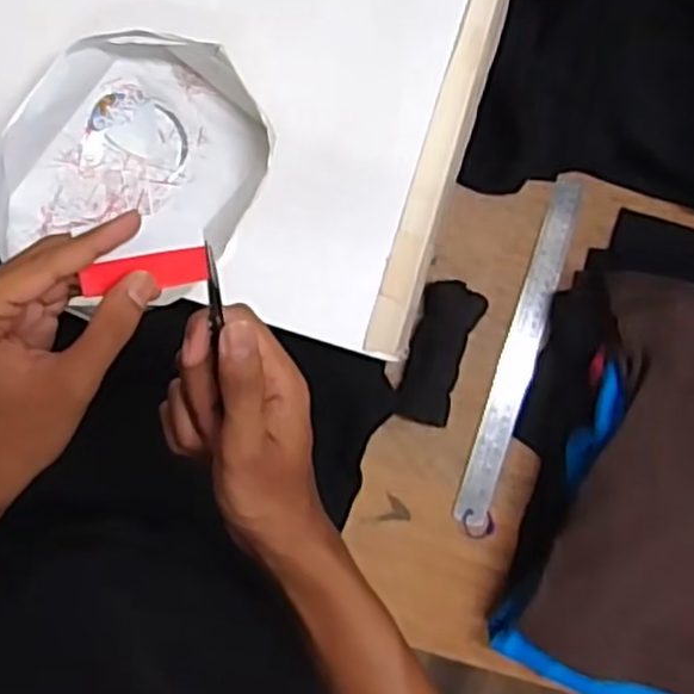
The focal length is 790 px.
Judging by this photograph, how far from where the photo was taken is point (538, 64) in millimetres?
704

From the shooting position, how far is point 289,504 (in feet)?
1.328

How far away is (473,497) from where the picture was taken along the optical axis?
76.3cm

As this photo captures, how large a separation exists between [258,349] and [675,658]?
1.769 feet

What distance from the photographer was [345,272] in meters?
0.567

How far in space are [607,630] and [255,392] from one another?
0.466 metres

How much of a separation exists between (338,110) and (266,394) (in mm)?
248

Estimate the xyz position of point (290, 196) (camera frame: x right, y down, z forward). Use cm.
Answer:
(-4.3, -10.8, 55.4)

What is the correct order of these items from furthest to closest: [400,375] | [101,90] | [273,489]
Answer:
[400,375] → [101,90] → [273,489]

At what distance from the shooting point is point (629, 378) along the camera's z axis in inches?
27.74

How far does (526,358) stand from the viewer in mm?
771

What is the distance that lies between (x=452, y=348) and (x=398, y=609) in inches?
9.22

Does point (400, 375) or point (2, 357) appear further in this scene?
point (400, 375)

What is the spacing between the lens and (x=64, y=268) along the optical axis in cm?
34.8

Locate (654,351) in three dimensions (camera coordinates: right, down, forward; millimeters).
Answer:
(239, -2, 710)

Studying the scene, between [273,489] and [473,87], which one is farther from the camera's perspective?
[473,87]

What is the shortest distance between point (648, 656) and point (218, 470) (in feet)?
1.654

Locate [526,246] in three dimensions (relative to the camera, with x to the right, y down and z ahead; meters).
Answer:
(0.158, -0.097, 0.774)

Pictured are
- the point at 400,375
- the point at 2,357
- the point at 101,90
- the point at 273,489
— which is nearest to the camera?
the point at 2,357

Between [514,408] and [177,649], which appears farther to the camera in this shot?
[514,408]

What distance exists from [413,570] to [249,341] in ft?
1.398

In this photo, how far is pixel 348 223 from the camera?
566mm

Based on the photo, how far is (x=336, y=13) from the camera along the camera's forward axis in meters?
0.549
